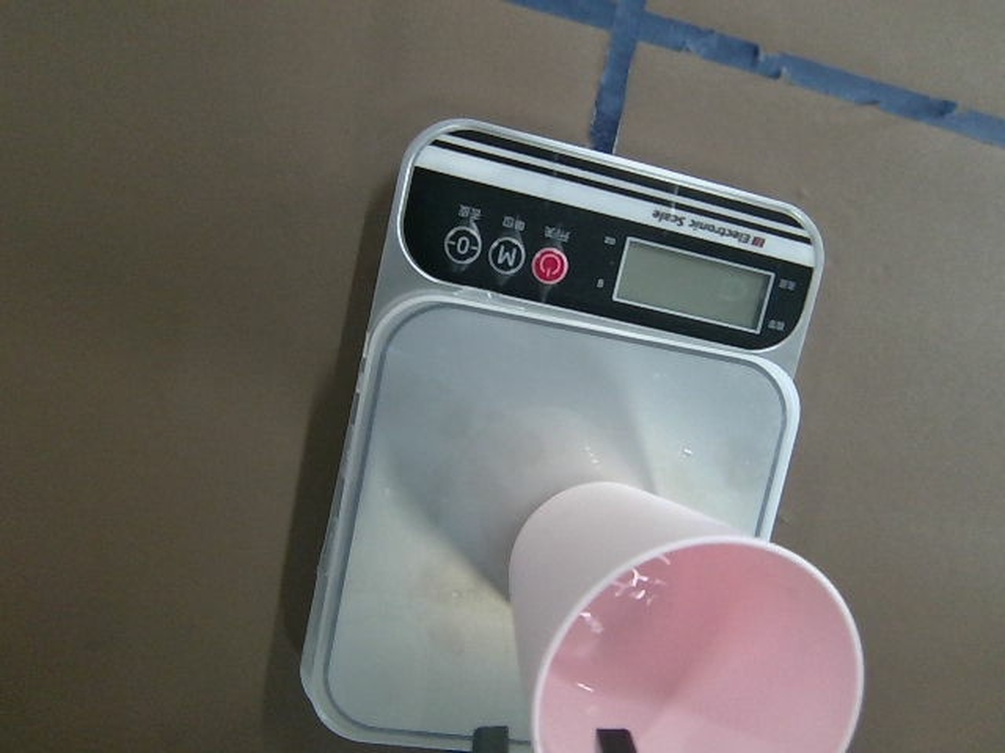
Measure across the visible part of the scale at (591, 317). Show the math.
Physical size ≈ 14.6 cm
Opposite edges: (351, 417), (777, 503)
Size in pixels = √((777 - 351)² + (503 - 417)²) = 435 px
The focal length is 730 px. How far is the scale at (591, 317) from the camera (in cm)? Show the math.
Depth = focal length × physical size / size in pixels = 730 × 14.6 / 435 = 24.5 cm
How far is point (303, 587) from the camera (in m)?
0.262
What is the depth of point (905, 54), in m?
0.270
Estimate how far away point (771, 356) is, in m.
0.258
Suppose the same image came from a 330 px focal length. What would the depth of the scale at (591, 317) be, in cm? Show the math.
Depth = focal length × physical size / size in pixels = 330 × 14.6 / 435 = 11.1 cm
